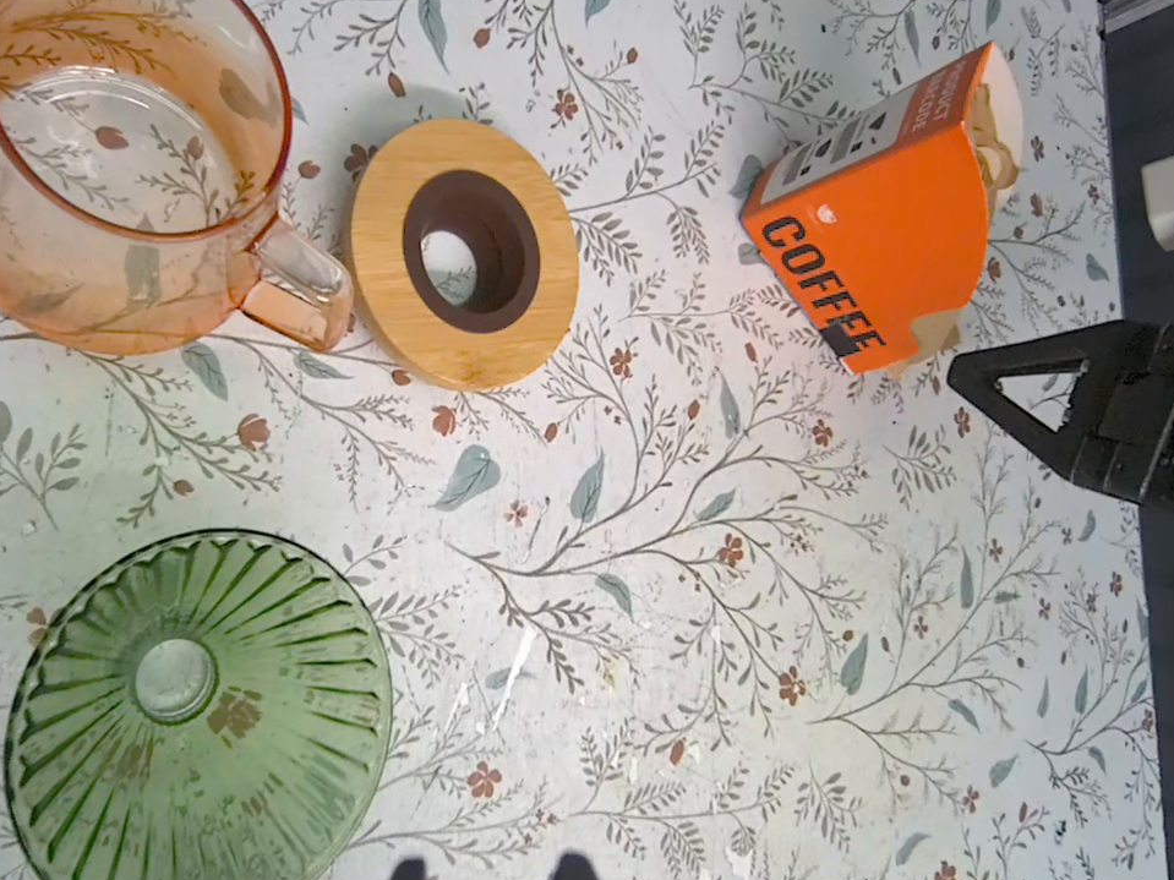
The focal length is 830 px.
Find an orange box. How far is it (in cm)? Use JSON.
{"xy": [867, 217], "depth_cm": 38.8}
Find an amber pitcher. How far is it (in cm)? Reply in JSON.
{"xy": [108, 146], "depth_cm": 28.3}
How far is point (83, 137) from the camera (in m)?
0.280
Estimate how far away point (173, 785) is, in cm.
25.0
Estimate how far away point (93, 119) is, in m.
0.282
